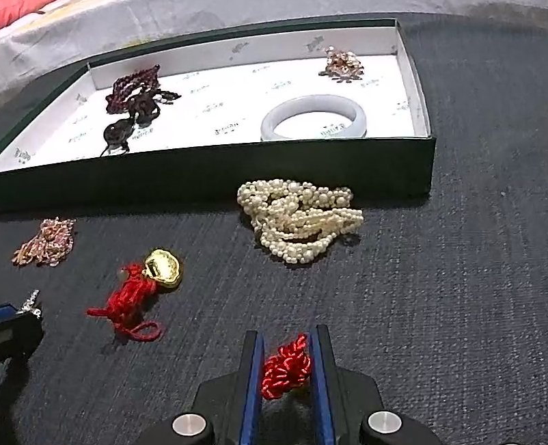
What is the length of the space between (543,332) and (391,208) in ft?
0.32

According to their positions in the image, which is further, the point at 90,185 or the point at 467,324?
the point at 90,185

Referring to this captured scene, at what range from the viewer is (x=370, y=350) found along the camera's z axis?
0.15 m

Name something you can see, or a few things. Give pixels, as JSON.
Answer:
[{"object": "red knotted cord charm", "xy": [284, 368]}]

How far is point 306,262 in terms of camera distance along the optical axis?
0.18 meters

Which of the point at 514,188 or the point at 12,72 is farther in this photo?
the point at 12,72

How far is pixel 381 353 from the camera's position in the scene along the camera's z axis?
0.15 m

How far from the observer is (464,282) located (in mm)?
162

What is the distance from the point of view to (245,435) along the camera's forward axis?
0.07 meters

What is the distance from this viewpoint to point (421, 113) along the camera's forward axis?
221 mm

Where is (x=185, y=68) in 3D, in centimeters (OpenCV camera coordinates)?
(-8.8, -15.2, 39.0)

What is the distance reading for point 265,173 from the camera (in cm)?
21.1

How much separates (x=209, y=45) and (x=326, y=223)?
0.27 metres

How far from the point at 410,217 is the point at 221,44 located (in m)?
0.27

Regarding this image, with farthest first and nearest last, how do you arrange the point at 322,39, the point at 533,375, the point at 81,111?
the point at 81,111 > the point at 322,39 > the point at 533,375

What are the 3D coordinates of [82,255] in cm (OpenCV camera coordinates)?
(-10.8, 1.8, 21.9)

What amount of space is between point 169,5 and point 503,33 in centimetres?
47.8

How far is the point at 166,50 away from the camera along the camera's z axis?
383 millimetres
